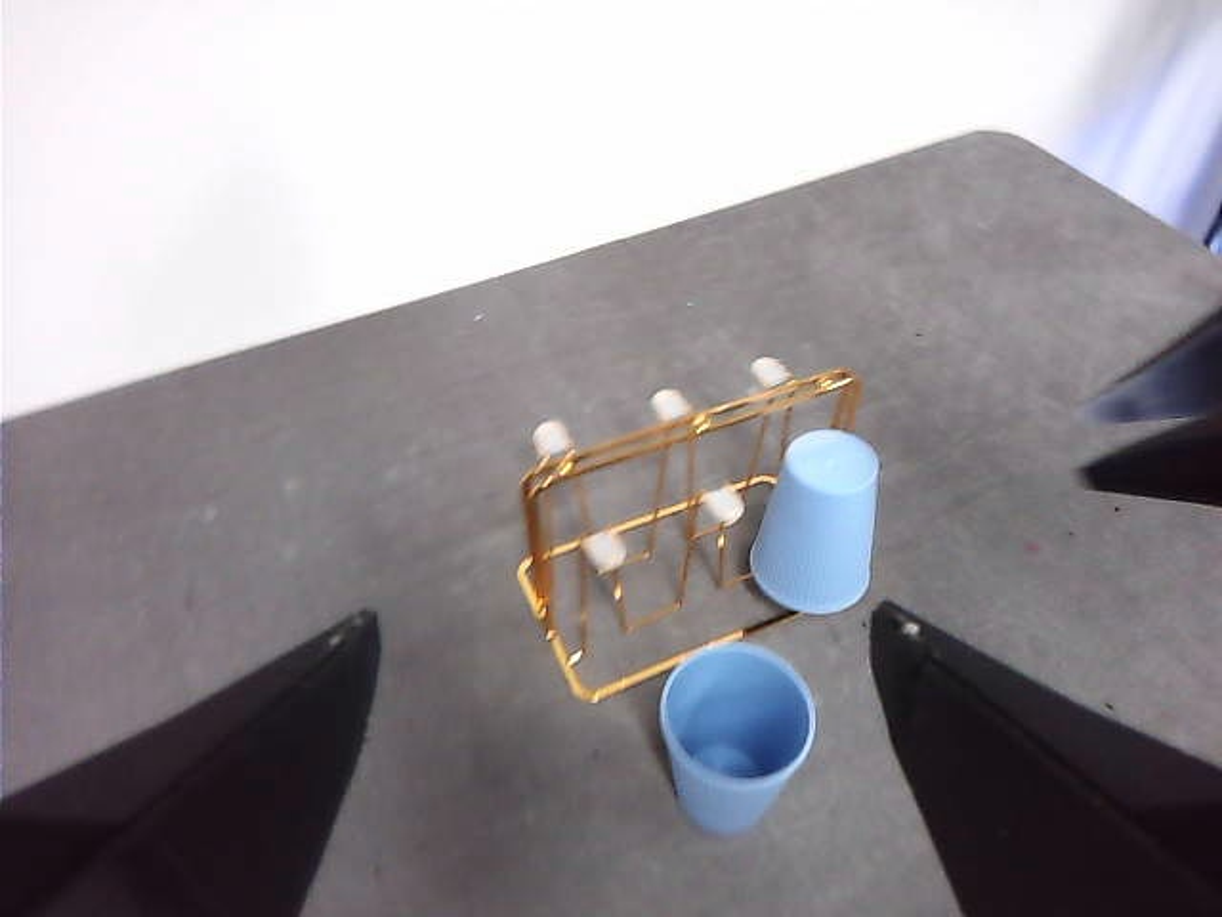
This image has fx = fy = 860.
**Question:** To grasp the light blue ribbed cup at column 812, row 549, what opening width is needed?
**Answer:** 0.071 m

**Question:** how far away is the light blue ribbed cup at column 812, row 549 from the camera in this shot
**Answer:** 0.566 m

